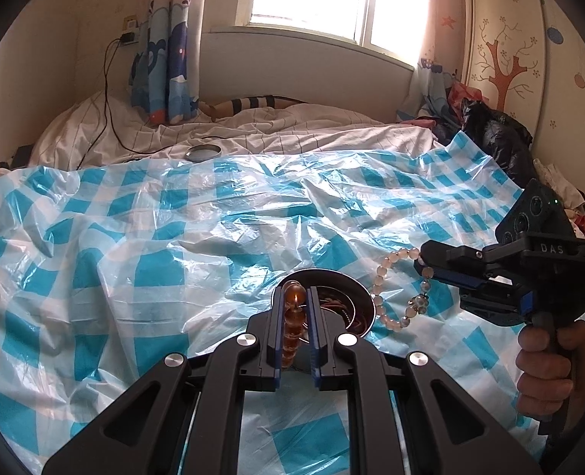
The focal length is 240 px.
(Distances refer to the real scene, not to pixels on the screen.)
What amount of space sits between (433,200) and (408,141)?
1.322 feet

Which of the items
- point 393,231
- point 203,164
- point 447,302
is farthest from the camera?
point 203,164

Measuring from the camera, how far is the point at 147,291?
0.659 feet

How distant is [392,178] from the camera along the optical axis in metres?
0.550

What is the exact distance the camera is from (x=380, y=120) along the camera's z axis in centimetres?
112.9

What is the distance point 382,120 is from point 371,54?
0.391m

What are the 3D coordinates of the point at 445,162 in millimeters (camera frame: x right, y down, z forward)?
(560, -275, 697)

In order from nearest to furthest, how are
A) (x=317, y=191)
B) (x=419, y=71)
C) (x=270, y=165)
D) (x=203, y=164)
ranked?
(x=317, y=191)
(x=203, y=164)
(x=270, y=165)
(x=419, y=71)

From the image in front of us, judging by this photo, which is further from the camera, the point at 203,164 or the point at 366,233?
the point at 203,164

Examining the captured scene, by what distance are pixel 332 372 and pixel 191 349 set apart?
0.166 meters

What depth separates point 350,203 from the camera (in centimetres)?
42.3

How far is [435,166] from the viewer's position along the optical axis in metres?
0.678

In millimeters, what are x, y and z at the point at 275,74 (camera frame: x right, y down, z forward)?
(-75, -715, 851)

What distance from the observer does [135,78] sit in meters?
0.585

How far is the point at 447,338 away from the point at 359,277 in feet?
0.451

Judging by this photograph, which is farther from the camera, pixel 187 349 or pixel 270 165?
pixel 270 165

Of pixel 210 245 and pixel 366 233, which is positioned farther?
pixel 366 233

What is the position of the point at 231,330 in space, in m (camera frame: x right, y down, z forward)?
(-0.059, 0.090, 0.211)

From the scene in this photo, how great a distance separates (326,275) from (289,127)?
68.2 cm

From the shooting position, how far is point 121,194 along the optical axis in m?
0.383

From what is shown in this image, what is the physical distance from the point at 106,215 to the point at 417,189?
2.350 feet

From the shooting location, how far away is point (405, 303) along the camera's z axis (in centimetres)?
25.1

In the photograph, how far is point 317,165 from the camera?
0.560m
